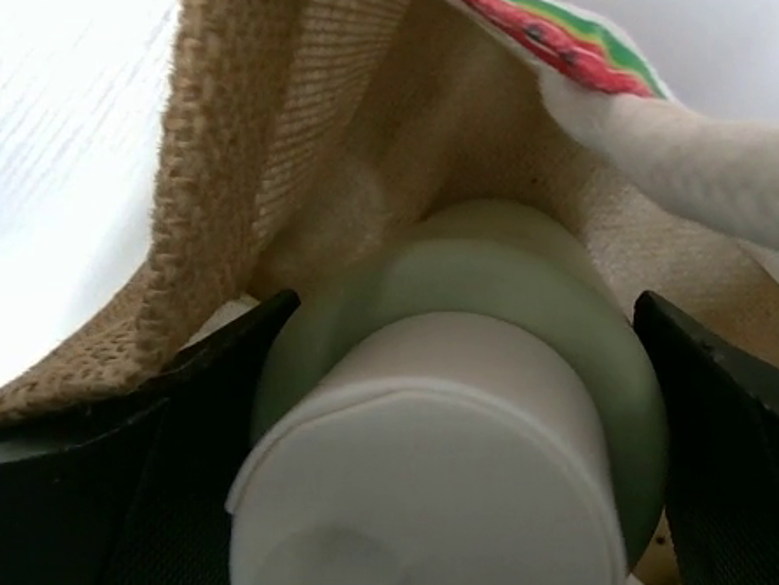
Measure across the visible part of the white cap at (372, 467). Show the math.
Actual span ~ 4.3 cm
Edge pixels: (242, 467), (608, 467)
Span in the image = 608 - 242 = 366 px
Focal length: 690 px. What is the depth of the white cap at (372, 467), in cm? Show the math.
Distance from the camera = focal length * actual span / span in the image = 690 * 4.3 / 366 = 8.1 cm
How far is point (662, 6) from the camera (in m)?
0.214
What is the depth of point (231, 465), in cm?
10.5
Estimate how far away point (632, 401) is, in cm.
10.8
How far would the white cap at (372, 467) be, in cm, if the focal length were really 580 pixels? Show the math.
Distance from the camera = focal length * actual span / span in the image = 580 * 4.3 / 366 = 6.8 cm
